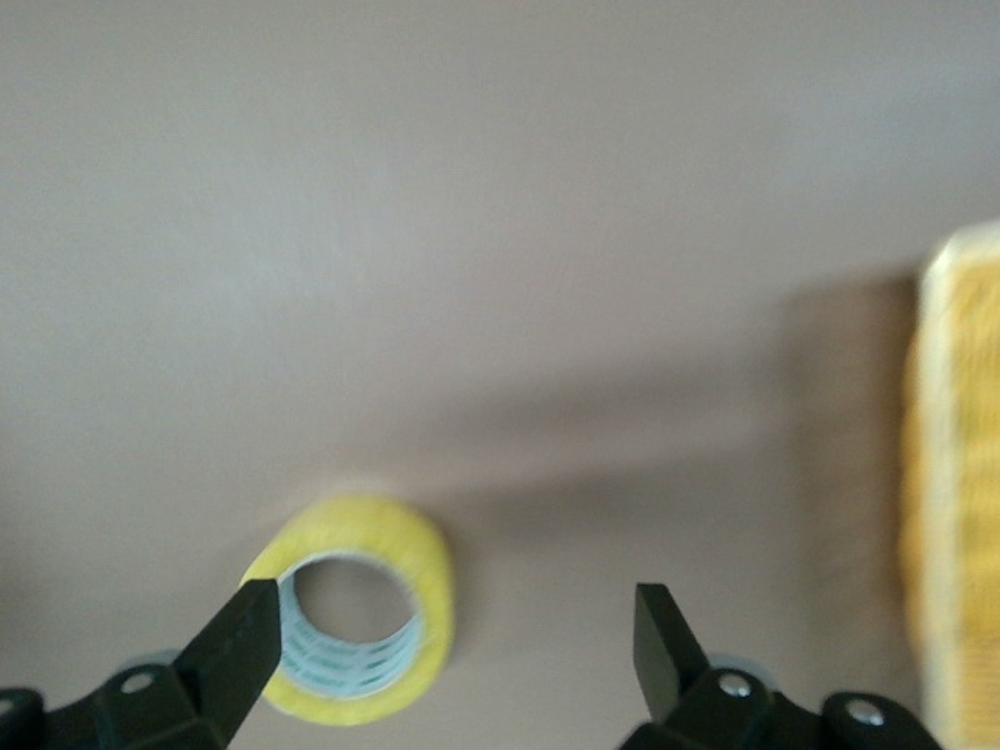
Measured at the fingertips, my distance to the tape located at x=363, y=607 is 8.5 in.
